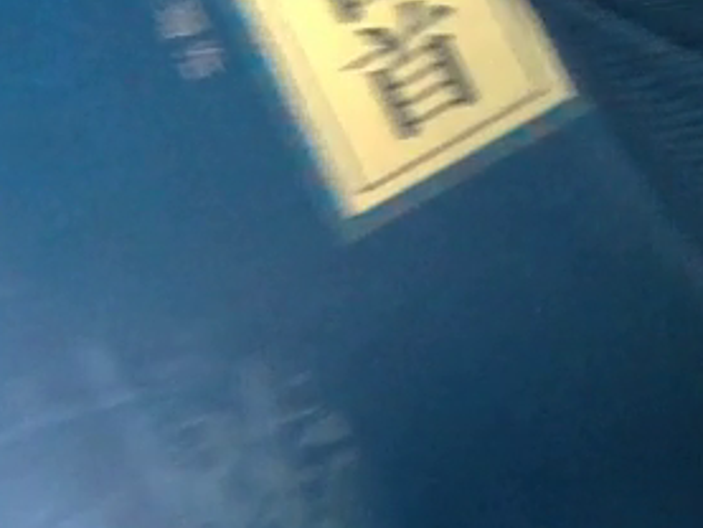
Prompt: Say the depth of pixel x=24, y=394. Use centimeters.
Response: 14.0

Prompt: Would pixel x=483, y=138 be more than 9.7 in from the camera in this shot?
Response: Nope

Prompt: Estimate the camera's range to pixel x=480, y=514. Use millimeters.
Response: 123

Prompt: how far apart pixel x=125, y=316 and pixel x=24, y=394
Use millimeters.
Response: 20

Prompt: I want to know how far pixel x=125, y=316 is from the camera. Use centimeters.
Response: 13.5

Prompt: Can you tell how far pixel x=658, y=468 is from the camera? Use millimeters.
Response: 118

